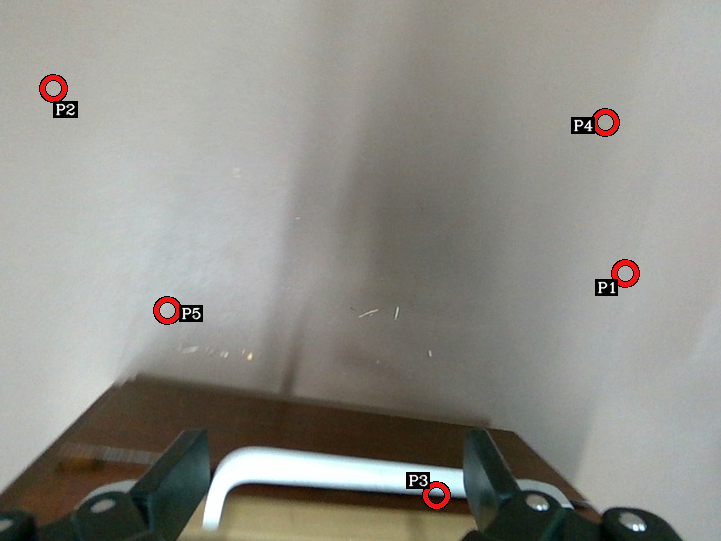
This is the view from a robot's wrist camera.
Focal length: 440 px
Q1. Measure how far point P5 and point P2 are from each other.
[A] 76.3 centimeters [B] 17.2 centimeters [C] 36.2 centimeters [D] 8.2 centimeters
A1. B

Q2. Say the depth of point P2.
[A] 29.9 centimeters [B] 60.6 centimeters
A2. A

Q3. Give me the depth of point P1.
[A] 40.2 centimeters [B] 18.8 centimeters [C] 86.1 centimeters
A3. A

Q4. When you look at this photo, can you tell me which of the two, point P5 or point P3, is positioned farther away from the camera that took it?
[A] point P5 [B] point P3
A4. A

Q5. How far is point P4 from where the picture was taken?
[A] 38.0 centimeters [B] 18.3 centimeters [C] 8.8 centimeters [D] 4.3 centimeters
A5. A

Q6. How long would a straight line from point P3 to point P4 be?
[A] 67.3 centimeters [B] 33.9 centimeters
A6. B

